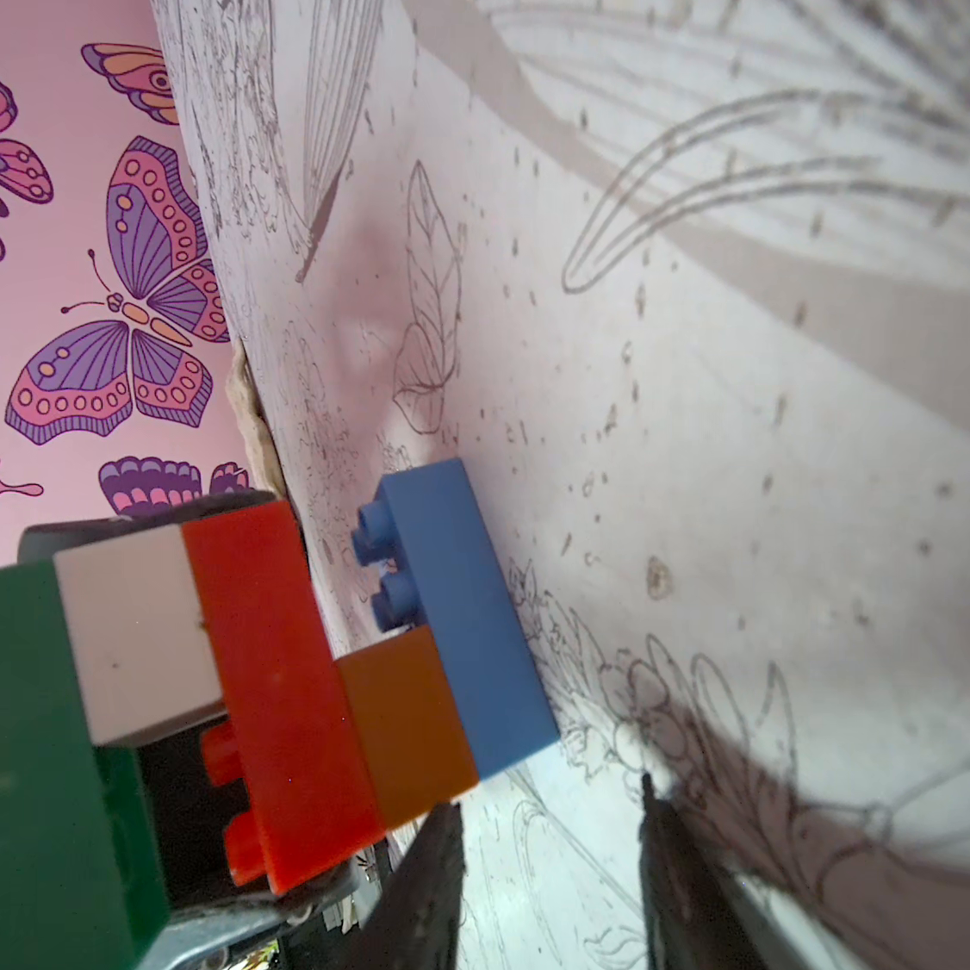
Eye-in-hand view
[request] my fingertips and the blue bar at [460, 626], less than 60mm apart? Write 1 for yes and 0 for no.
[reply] 1
